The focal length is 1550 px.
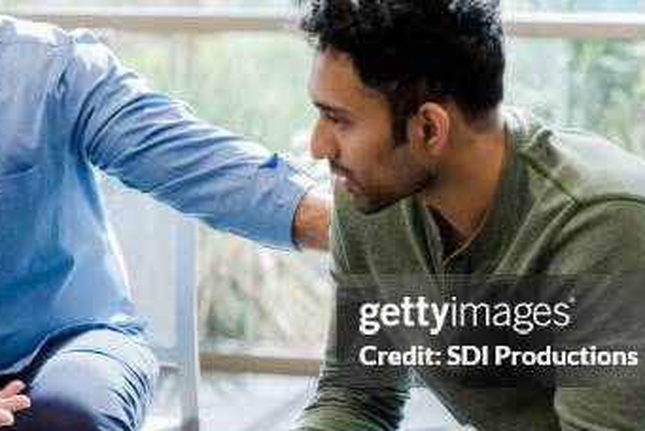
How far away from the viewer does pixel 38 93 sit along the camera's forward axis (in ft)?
7.70

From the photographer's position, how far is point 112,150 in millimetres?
2330

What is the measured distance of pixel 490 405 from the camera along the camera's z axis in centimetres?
187

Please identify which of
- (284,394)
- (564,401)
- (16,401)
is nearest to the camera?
(564,401)

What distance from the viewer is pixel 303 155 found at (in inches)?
176

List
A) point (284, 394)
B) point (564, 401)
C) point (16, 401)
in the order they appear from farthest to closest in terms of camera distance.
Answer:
point (284, 394), point (16, 401), point (564, 401)

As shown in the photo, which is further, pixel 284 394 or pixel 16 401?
pixel 284 394

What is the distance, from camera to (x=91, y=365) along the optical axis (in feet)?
7.14

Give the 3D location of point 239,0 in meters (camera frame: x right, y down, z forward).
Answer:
(-0.25, -0.64, 4.59)

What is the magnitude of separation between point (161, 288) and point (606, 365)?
1193mm

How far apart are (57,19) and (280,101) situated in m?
0.73

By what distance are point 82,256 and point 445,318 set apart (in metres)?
0.72

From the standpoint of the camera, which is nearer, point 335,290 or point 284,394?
point 335,290

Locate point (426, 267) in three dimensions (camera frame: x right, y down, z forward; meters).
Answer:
(0.12, 0.06, 1.87)

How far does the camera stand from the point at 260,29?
4496 mm

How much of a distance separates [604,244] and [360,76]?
331mm

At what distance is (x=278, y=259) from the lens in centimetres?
455

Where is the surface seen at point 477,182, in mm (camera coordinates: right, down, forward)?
(177, -38, 1786)

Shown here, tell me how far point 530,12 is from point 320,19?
8.86ft

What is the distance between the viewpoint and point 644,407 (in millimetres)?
1669

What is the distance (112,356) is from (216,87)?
2404 millimetres

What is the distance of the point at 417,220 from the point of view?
1.88 m

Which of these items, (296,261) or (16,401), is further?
(296,261)
